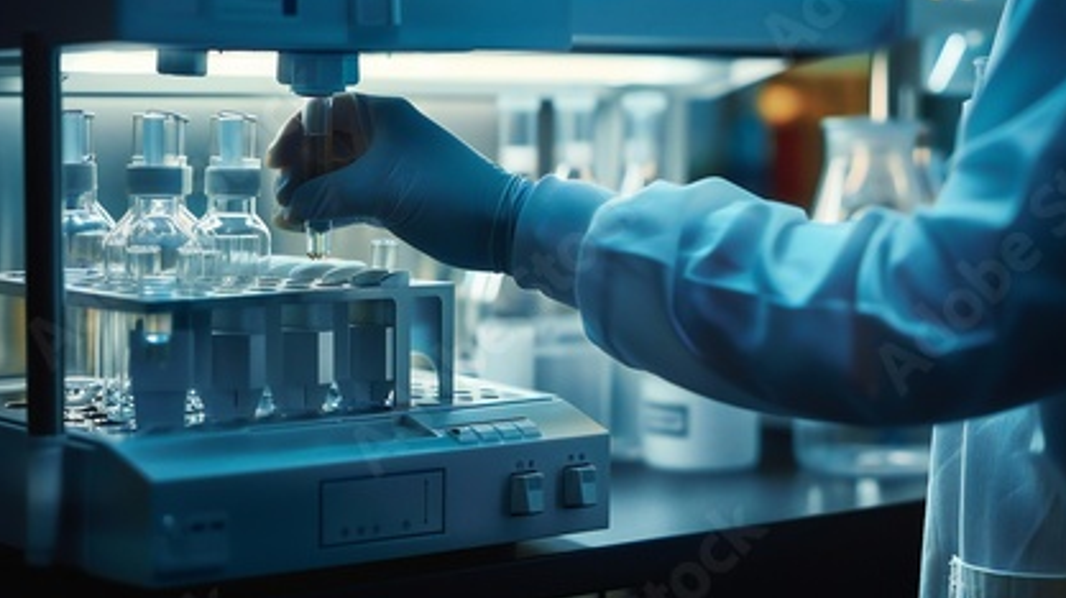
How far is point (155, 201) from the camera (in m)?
1.720
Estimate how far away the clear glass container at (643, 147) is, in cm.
239.8
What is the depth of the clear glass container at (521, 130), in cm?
230.5
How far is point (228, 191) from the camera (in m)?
1.755
